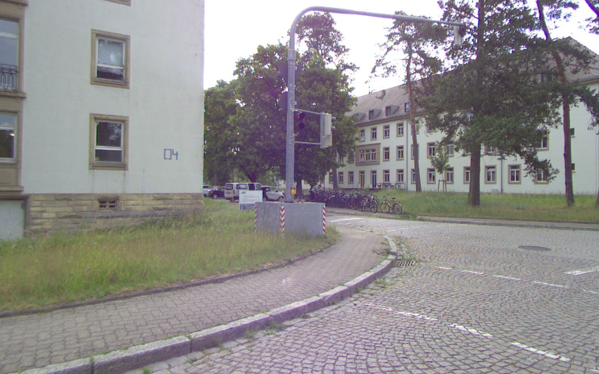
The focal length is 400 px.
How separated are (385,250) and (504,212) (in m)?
12.2

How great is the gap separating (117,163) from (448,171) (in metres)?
47.1

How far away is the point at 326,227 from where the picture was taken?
1222cm

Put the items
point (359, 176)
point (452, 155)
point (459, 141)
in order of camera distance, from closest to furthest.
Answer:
point (459, 141) → point (452, 155) → point (359, 176)

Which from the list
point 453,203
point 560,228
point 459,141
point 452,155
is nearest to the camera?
point 560,228

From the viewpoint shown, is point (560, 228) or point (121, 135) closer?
point (560, 228)

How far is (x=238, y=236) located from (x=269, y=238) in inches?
35.2

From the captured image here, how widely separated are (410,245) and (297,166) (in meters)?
22.0

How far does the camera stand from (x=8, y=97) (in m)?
14.9

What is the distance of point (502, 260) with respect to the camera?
28.0 ft

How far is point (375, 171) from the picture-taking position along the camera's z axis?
66474 millimetres

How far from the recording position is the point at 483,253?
9.30 m

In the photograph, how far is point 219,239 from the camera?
8.66 metres

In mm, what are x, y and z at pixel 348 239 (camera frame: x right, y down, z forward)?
(1332, 1361, 10919)

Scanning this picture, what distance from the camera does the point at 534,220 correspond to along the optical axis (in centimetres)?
1764

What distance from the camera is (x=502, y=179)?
48209 mm

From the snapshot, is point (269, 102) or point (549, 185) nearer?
point (269, 102)

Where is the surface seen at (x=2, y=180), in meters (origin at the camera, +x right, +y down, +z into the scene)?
(-11.28, -0.24, 14.85)

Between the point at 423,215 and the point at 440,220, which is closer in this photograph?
the point at 440,220

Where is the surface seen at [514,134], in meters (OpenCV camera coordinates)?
(10.44, -2.46, 19.74)

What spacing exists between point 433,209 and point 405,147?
40.9 metres

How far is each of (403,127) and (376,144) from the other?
6.04m

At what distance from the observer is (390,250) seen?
9.96 meters
